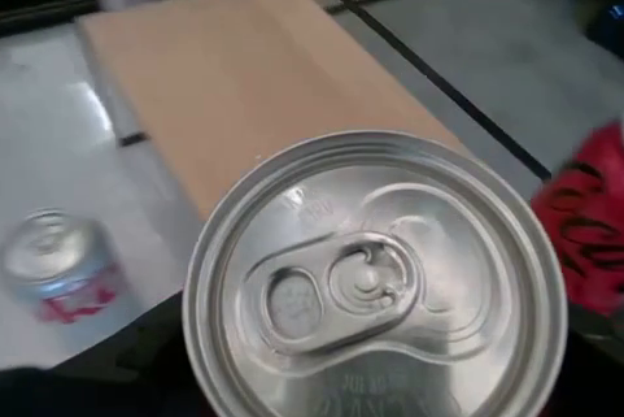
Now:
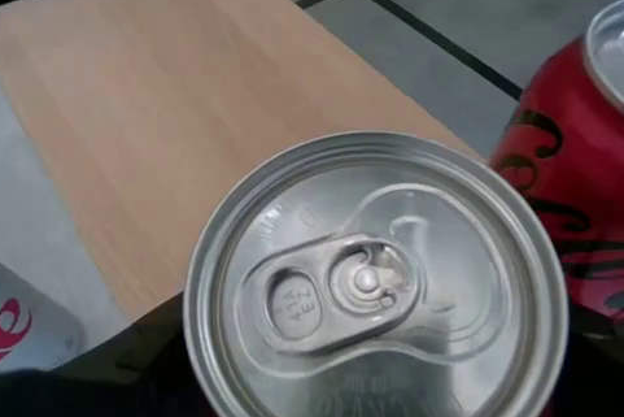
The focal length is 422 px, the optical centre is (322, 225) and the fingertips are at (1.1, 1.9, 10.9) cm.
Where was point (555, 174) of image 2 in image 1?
[595, 201]
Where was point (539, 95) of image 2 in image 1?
[588, 152]
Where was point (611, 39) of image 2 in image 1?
out of view
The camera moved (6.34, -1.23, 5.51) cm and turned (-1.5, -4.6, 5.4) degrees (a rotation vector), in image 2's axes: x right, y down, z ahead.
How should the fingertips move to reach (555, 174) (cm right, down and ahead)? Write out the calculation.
In image 1: (595, 201)
Lens distortion: small
Corrected for the turn = (595, 201) rotated by (1.5, 4.6, -5.4) degrees = (642, 159)
Shift in x = 642 - 555 = 87 px
Pixels from centre = 642 - 322 = 320 px
Depth = (focal length × move right - pixels from centre × move ahead) / shift = (422 × 6.34 - 320 × 5.51) / 87 = (2675.48 - 1763.2) / 87 = 912.28 / 87 = 10.5 cm
Right of the camera = (x - centre x) × depth / focal length = (555 - 322) × 10.5 / 422 = 5.8 cm
Down from the camera = (y - centre y) × depth / focal length = (174 - 225) × 10.5 / 422 = -1.3 cm
Offset = (right, down, depth) - fingertips = (5.8, -1.3, 10.5) - (1.1, 1.9, 10.9) = (4.7, -3.2, -0.4) cm
If I closed now, would that point be between the fingertips? no
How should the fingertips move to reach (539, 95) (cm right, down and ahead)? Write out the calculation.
In image 1: (588, 152)
Lens distortion: small
Corrected for the turn = (588, 152) rotated by (1.5, 4.6, -5.4) degrees = (630, 108)
Shift in x = 630 - 539 = 91 px
Pixels from centre = 630 - 322 = 308 px
Depth = (focal length × move right - pixels from centre × move ahead) / shift = (422 × 6.34 - 308 × 5.51) / 91 = (2675.48 - 1697.08) / 91 = 978.4 / 91 = 10.8 cm
Right of the camera = (x - centre x) × depth / focal length = (539 - 322) × 10.8 / 422 = 5.6 cm
Down from the camera = (y - centre y) × depth / focal length = (95 - 225) × 10.8 / 422 = -3.3 cm
Offset = (right, down, depth) - fingertips = (5.6, -3.3, 10.8) - (1.1, 1.9, 10.9) = (4.5, -5.2, -0.1) cm
If I closed now, would that point be between the fingertips? no
